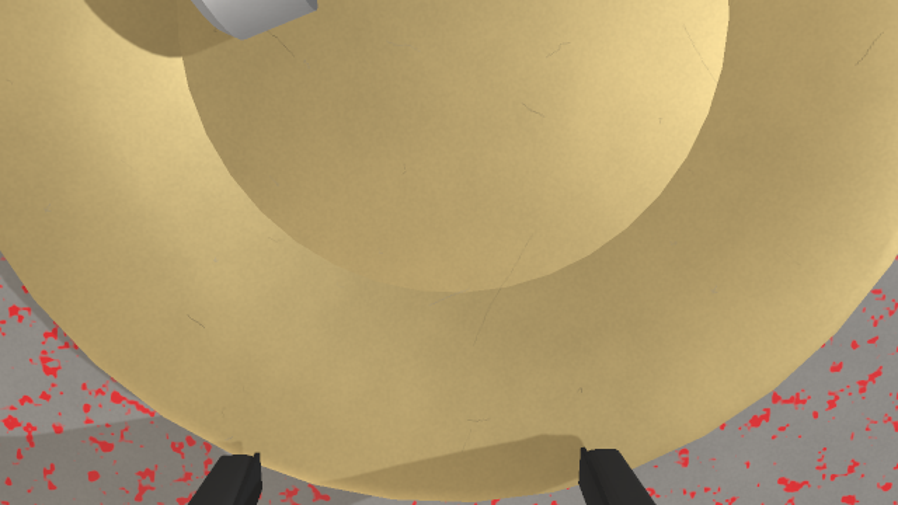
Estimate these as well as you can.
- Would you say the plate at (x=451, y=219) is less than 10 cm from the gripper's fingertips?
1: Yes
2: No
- 1
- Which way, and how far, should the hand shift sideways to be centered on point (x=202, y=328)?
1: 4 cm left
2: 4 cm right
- 1
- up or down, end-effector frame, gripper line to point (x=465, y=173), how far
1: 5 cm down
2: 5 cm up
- 2
